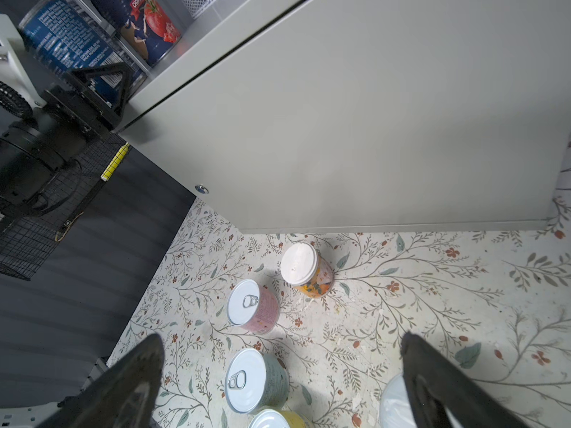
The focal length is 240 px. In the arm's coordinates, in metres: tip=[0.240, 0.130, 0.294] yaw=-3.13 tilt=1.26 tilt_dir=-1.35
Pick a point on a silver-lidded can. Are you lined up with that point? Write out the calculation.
Silver-lidded can: at (257, 379)
Going straight down, the gripper lands at: (396, 399)
Gap right in the image ≈ -0.183 m
Gap up in the image ≈ 0.034 m
Image right, in the arm's axes = (cos(yaw), sin(yaw)) = (cos(-3.13), sin(-3.13)) = (-1.000, -0.012)
Image up, in the arm's axes = (-sin(yaw), cos(yaw)) = (0.012, -1.000)
Move = gap right × image right + gap up × image up = -0.183 × (-1.000, -0.012) + 0.034 × (0.012, -1.000) = (0.183, -0.032) m
Goal = tip + move = (0.240, 0.130) + (0.183, -0.032) = (0.423, 0.098) m
Distance to move = √(0.183² + (-0.032)²) = 0.186 m
Lined up (within 0.02 m)? 0.186 ≥ 0.02, so no
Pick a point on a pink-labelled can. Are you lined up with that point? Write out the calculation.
Pink-labelled can: at (252, 308)
Going straight down, the gripper lands at: (396, 399)
Gap right in the image ≈ -0.200 m
Gap up in the image ≈ 0.127 m
Image right, in the arm's axes = (cos(yaw), sin(yaw)) = (cos(-3.13), sin(-3.13)) = (-1.000, -0.012)
Image up, in the arm's axes = (-sin(yaw), cos(yaw)) = (0.012, -1.000)
Move = gap right × image right + gap up × image up = -0.200 × (-1.000, -0.012) + 0.127 × (0.012, -1.000) = (0.202, -0.125) m
Goal = tip + move = (0.240, 0.130) + (0.202, -0.125) = (0.442, 0.005) m
Distance to move = √(0.202² + (-0.125)²) = 0.238 m
Lined up (within 0.02 m)? 0.238 ≥ 0.02, so no
